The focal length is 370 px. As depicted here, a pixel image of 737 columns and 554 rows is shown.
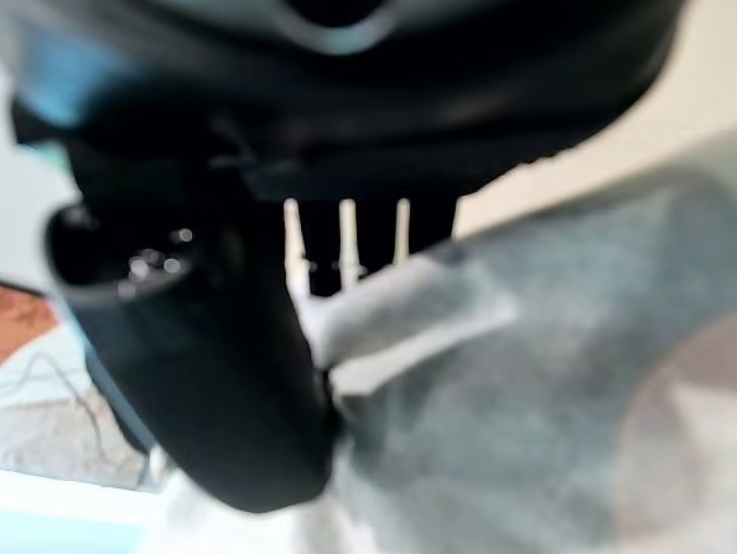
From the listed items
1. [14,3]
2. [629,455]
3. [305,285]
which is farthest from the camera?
[305,285]

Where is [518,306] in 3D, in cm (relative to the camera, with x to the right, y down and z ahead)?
(4.0, 0.8, 10.1)

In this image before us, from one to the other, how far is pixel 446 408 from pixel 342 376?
0.030m

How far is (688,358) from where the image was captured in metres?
0.097

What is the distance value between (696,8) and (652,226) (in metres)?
0.457

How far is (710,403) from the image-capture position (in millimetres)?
92

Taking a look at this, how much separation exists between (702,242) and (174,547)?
187 millimetres

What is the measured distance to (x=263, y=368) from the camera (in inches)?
2.70

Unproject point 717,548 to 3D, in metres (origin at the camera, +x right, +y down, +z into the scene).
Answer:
(0.079, 0.061, 0.082)

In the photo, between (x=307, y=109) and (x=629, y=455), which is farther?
(x=629, y=455)

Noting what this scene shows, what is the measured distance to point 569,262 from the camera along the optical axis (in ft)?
0.332

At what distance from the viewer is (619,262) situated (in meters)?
0.101

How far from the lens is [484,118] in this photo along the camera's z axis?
52 millimetres

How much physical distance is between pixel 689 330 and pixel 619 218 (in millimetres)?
34

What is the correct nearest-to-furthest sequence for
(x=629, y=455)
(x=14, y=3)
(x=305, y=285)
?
(x=14, y=3)
(x=629, y=455)
(x=305, y=285)

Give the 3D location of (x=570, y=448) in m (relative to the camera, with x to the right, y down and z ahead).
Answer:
(0.049, 0.042, 0.091)

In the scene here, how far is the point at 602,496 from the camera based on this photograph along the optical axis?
0.090m

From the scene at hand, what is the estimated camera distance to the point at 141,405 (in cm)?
6.7

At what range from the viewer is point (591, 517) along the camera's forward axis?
8.9 cm

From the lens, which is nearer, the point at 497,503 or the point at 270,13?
the point at 270,13

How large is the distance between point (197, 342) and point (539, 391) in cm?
8.0

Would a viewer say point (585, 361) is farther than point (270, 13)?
Yes

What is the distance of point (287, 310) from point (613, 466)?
87 millimetres
